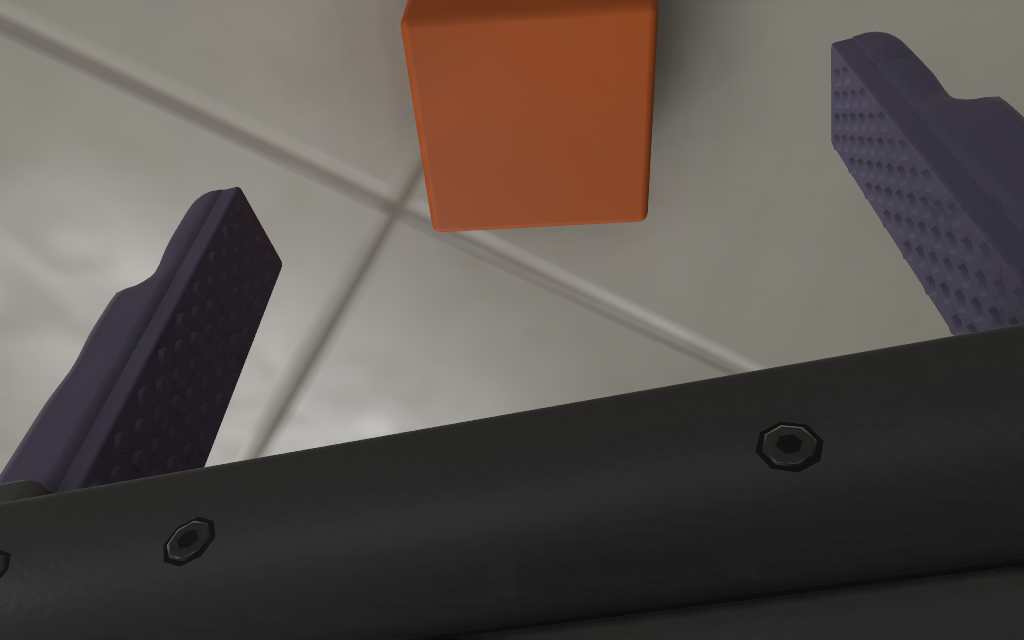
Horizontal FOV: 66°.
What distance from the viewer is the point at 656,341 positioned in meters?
0.249

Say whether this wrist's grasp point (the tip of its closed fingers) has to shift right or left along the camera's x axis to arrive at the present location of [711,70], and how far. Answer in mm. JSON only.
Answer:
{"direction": "right", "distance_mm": 46}

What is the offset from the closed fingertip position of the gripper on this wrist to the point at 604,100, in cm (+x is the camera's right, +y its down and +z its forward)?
(1.6, -1.5, 1.1)

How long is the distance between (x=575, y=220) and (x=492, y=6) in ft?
0.165

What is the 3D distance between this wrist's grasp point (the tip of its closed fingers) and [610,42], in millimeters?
29

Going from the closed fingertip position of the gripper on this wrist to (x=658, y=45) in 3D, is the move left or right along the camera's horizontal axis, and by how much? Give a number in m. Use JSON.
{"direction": "right", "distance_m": 0.032}

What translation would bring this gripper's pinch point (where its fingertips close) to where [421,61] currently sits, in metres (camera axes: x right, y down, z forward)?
(-0.021, -0.021, 0.006)

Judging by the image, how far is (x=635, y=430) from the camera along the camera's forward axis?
0.064 metres

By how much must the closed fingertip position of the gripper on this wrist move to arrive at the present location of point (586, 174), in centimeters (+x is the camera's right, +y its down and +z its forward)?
(1.3, -0.2, 2.2)

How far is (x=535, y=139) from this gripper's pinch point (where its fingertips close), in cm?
1.9

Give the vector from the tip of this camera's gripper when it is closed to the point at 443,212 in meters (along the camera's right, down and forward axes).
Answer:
(-0.019, 0.005, 0.028)

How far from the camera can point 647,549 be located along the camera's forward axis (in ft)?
0.182

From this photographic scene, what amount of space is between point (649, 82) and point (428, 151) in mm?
48

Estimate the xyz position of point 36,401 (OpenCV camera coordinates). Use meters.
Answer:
(-0.163, 0.028, 0.268)

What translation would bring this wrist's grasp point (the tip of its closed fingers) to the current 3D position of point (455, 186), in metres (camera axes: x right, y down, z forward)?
(-0.016, 0.000, 0.024)

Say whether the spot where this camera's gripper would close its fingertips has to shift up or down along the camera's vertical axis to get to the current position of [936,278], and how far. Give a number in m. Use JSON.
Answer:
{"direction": "down", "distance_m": 0.024}

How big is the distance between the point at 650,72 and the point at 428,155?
0.162 ft

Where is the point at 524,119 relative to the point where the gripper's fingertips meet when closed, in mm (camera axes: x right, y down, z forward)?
(-1, -12, 13)

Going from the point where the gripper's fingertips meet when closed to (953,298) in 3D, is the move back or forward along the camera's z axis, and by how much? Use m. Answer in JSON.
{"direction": "back", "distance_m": 0.049}

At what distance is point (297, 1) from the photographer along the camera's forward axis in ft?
0.594
